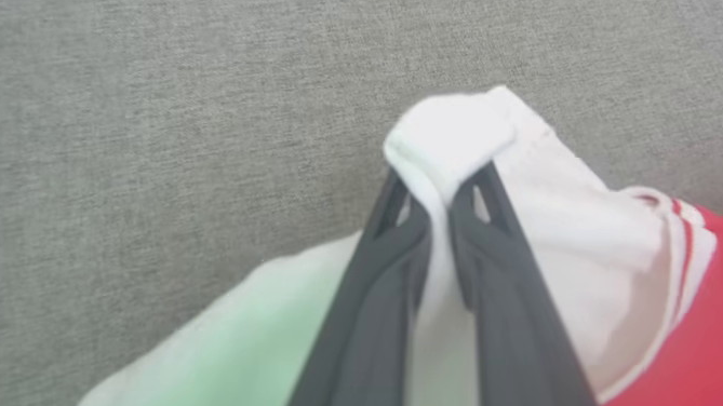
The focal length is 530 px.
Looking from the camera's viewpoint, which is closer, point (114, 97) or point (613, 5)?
point (114, 97)

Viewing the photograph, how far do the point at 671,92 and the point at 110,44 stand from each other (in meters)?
0.231

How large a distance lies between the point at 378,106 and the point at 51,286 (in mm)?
117

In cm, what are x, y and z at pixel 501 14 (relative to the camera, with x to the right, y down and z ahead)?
(6.1, -8.3, 22.1)

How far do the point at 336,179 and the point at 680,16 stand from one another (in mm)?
187

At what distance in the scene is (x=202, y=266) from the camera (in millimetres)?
186

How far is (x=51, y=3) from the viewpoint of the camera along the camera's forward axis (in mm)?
212

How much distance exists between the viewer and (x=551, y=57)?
21.6 cm

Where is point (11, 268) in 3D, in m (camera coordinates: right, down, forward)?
(-0.103, 0.018, 0.183)

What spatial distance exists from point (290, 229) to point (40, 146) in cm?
8.6

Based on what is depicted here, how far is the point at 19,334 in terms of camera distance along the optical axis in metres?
0.178

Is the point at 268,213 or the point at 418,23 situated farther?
the point at 418,23

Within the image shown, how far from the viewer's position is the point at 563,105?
0.210 metres

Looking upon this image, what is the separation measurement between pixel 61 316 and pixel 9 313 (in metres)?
0.014

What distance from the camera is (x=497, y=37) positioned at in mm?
218

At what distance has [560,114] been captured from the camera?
20.8 cm

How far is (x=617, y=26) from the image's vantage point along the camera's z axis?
8.81 inches

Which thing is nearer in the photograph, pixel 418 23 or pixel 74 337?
pixel 74 337

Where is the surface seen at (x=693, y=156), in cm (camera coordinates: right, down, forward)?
(14.2, -1.8, 20.8)

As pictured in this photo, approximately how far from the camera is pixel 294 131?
20.0 cm

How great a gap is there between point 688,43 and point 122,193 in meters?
0.246
